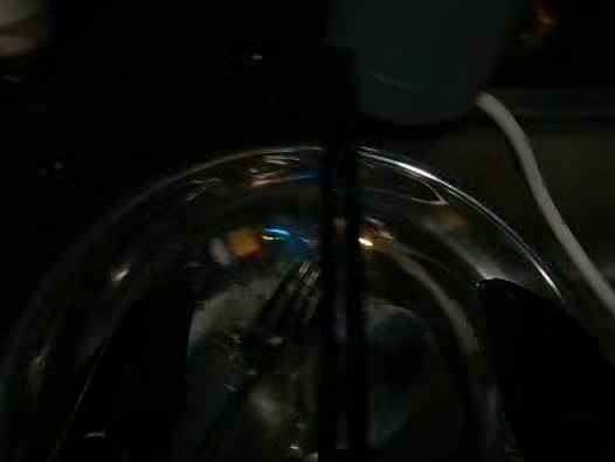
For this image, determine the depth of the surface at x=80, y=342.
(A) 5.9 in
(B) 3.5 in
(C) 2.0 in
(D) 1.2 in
(A) 5.9 in
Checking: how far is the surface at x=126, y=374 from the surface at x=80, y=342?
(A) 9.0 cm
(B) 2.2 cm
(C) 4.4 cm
(A) 9.0 cm
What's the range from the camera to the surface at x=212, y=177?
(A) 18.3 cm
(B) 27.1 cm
(A) 18.3 cm
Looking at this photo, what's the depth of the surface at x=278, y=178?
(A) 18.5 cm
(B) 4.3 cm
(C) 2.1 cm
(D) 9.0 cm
(A) 18.5 cm
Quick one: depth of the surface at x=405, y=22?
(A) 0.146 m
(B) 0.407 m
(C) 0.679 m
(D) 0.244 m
(D) 0.244 m
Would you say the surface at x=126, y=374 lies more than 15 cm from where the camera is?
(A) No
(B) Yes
(A) No
